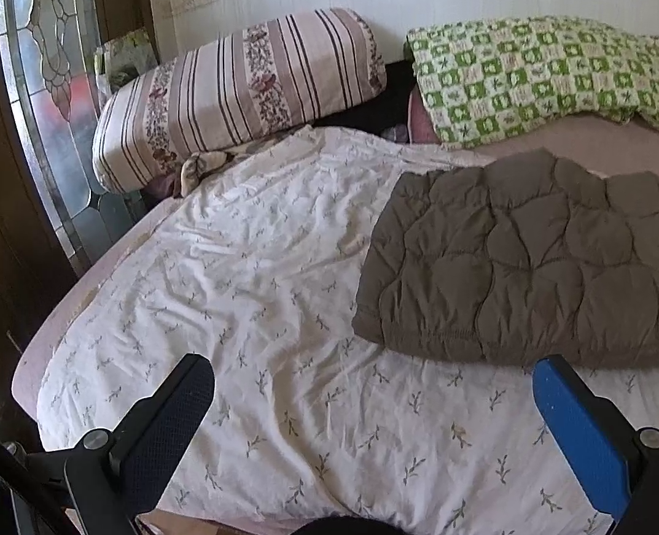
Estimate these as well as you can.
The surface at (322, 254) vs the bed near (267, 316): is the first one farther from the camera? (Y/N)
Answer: Y
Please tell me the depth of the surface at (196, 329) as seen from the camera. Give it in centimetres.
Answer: 44.8
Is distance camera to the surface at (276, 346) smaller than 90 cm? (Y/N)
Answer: Y
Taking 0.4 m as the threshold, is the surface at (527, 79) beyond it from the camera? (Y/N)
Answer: Y
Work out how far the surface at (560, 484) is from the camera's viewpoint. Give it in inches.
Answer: 9.3
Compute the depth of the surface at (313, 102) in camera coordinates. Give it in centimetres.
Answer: 79.6
